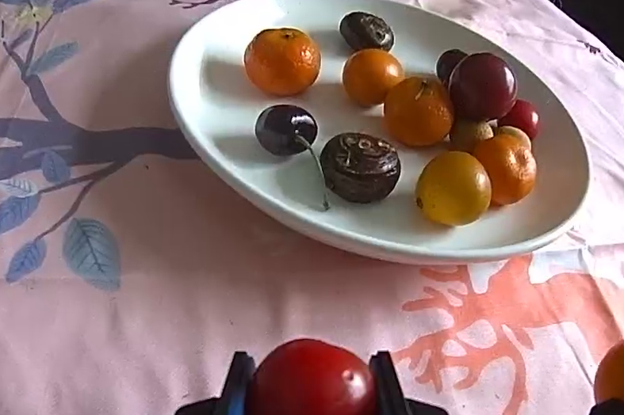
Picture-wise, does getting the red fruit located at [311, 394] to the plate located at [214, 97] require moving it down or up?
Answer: Up.
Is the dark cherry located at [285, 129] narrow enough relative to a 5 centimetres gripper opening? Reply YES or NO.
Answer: YES.
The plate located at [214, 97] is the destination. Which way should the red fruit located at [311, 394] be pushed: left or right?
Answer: Left.
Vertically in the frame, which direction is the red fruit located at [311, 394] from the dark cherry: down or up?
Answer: Down.
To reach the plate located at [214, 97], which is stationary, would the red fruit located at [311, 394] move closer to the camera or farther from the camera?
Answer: Farther.
